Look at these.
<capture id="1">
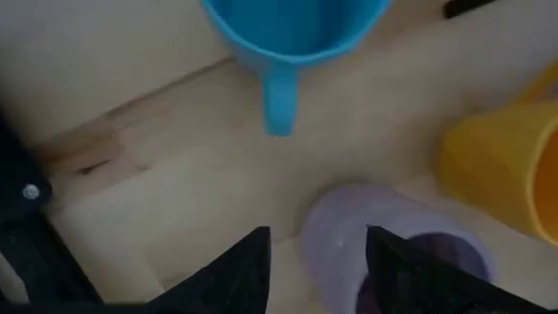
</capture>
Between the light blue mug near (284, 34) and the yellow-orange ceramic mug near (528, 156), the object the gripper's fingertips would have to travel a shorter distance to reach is the yellow-orange ceramic mug.
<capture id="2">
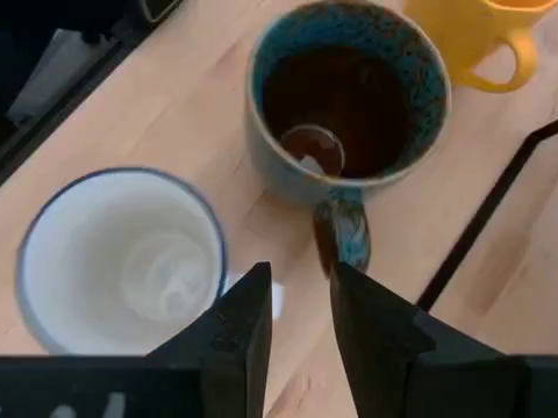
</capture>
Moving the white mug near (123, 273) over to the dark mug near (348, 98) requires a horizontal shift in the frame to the right.
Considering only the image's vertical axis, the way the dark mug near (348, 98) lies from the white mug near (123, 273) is up.
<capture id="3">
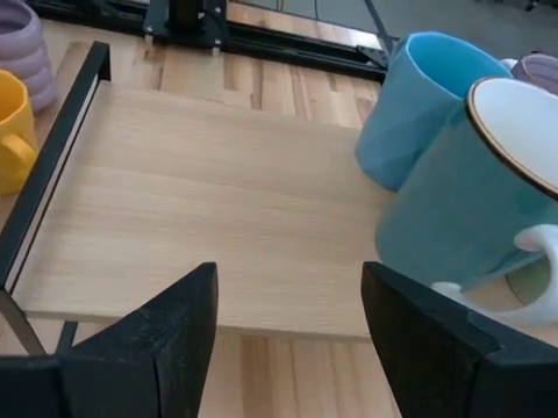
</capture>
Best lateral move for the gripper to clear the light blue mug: left.
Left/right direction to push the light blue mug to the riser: left.
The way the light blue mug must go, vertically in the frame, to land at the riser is down.
